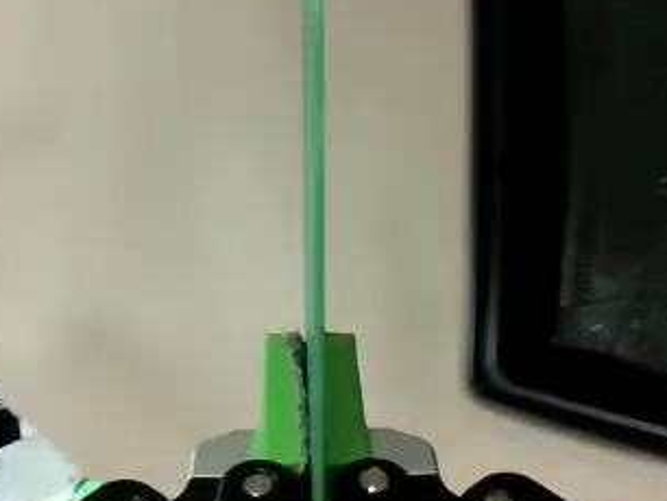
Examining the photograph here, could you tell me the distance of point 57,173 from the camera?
0.480 m

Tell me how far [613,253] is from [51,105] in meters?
0.387

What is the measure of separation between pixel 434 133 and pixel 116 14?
22.4 centimetres

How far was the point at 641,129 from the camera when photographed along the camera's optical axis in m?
0.191

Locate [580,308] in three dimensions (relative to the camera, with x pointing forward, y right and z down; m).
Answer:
(0.214, 0.070, 0.017)

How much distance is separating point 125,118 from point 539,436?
274 mm

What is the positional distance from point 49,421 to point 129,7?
13.16 inches

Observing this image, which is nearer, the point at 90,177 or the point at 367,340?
the point at 367,340

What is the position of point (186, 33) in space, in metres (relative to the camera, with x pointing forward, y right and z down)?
(0.352, -0.069, -0.101)

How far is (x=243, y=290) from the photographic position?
0.351m

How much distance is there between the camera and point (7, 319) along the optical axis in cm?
59.5

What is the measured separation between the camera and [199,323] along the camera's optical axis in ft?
1.254

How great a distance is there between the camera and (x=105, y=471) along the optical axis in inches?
19.82

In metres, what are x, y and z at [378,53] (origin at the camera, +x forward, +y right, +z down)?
(0.269, 0.016, -0.069)

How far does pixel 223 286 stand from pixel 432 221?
133 mm

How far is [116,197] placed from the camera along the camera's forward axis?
1.402ft

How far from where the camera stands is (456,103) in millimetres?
248

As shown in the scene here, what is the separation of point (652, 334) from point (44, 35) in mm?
416

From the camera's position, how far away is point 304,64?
29.5 cm

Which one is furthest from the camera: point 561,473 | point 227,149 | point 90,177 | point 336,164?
point 90,177

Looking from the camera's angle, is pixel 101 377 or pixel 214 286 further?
pixel 101 377

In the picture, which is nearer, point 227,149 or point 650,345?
point 650,345

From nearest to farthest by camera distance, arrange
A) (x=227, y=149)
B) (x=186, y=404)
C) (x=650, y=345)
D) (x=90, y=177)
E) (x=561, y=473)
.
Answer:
(x=650, y=345) < (x=561, y=473) < (x=227, y=149) < (x=186, y=404) < (x=90, y=177)
